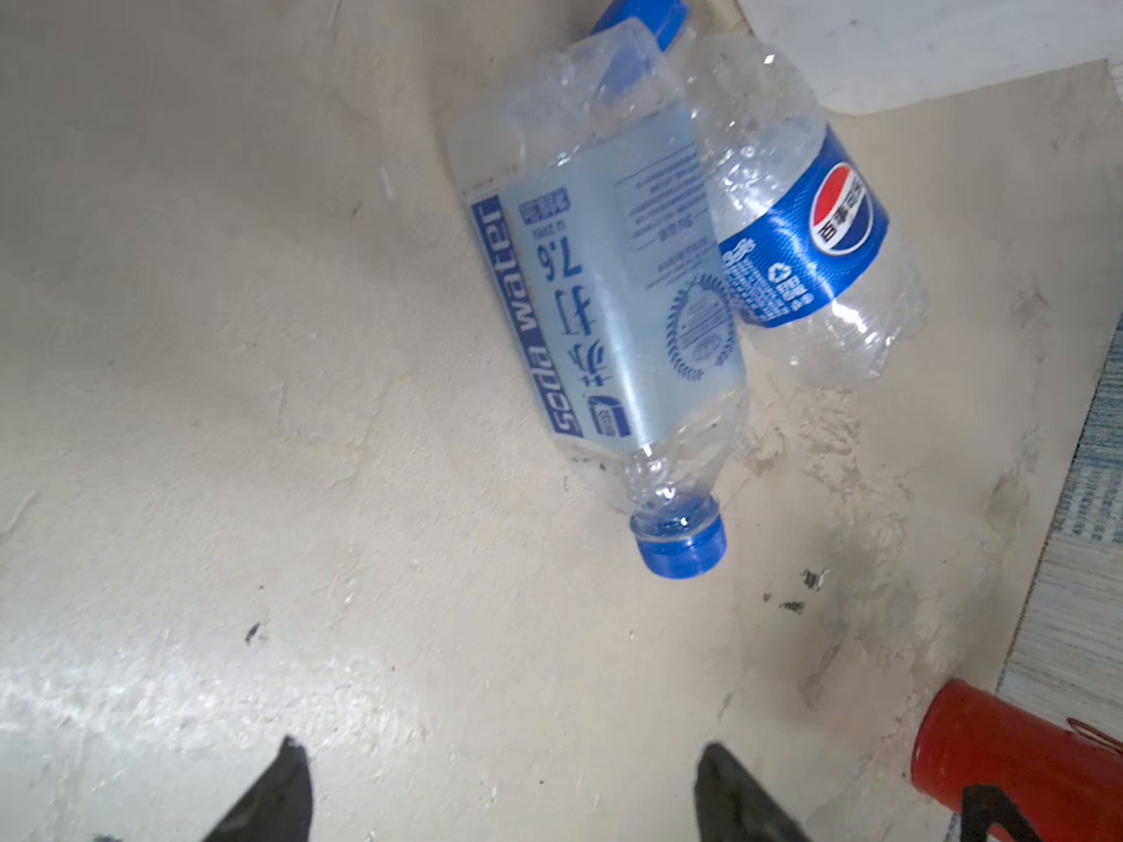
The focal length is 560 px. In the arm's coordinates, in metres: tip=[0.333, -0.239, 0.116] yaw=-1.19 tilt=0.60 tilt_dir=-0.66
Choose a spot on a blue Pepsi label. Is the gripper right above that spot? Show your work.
Blue Pepsi label: at (805, 230)
Where the gripper would land: (336, 573)
Offset right in the picture ~ 0.140 m
Offset up in the picture ~ 0.102 m
Picture right, in the arm's axes = (cos(yaw), sin(yaw)) = (cos(-1.19), sin(-1.19)) = (0.372, -0.928)
Picture up, in the arm's axes = (-sin(yaw), cos(yaw)) = (0.928, 0.372)
Move = offset right * picture right + offset up * picture up = 0.140 * (0.372, -0.928) + 0.102 * (0.928, 0.372) = (0.147, -0.092) m
New position = tip + move = (0.333, -0.239) + (0.147, -0.092) = (0.480, -0.331) m
Distance to move = sqrt(0.147**2 + (-0.092)**2) = 0.173 m
Lined up (within 0.02 m)? 0.173 >= 0.02, so no
